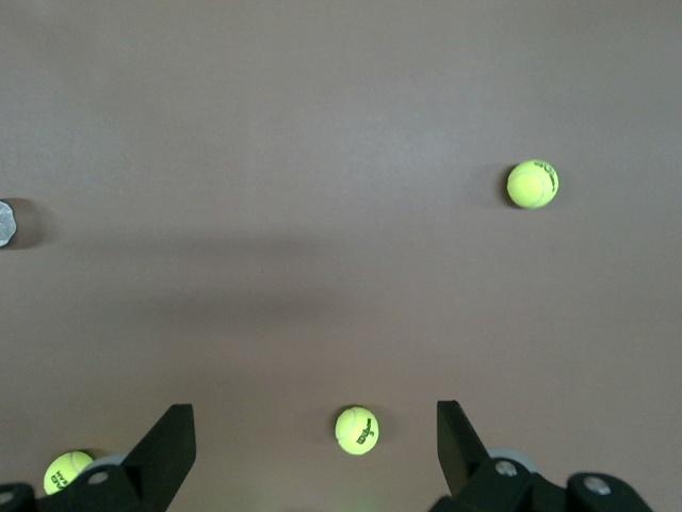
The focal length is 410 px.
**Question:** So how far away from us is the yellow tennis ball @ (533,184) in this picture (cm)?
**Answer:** about 56.0 centimetres

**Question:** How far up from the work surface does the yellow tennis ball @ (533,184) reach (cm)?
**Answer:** about 5.8 centimetres

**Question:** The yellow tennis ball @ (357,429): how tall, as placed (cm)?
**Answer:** about 6.2 centimetres

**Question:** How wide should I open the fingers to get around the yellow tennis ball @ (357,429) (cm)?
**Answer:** about 6.5 centimetres

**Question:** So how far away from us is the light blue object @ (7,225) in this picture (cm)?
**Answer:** about 60.3 centimetres

